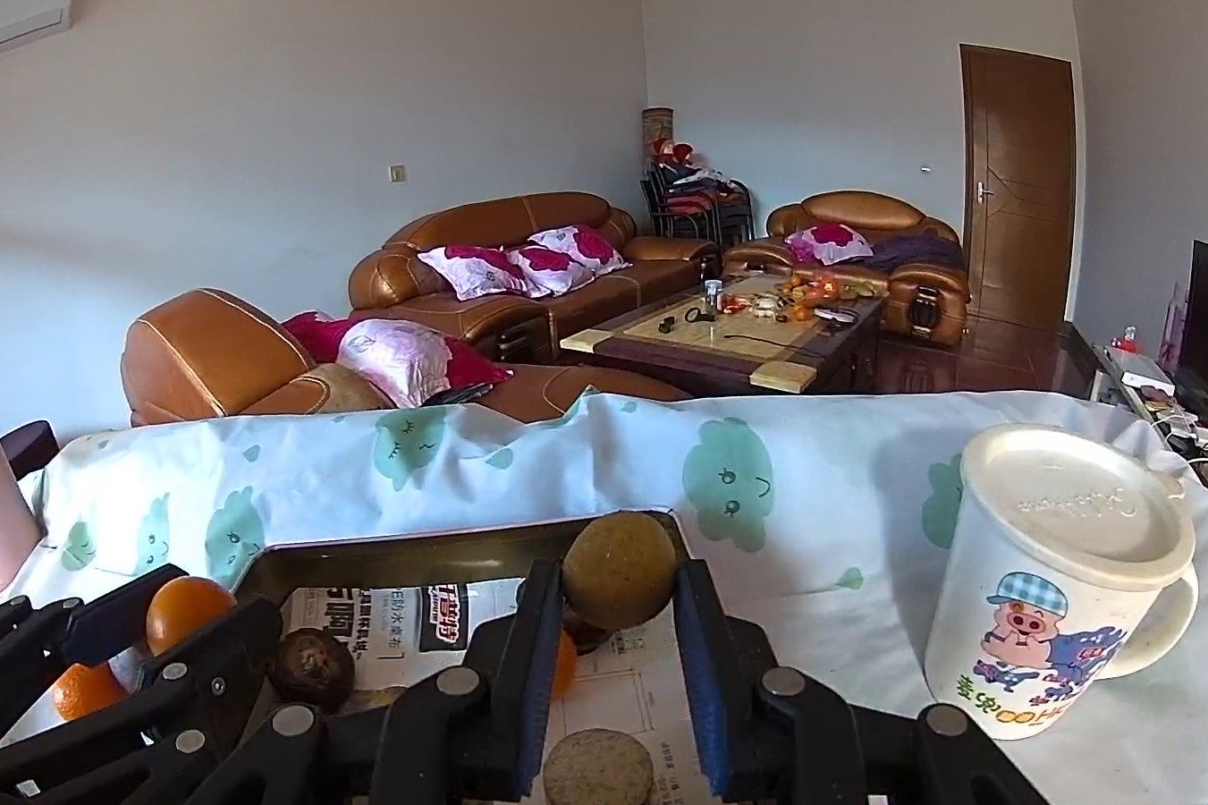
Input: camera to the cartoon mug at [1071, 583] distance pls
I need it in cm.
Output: Close to 11.1 cm.
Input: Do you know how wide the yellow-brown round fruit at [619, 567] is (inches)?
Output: I'd estimate 0.9 in.
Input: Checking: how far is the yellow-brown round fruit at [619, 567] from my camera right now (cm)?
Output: Estimated at 11.2 cm.
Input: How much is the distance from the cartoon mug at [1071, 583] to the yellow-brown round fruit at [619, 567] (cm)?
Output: Roughly 13.0 cm in a straight line.
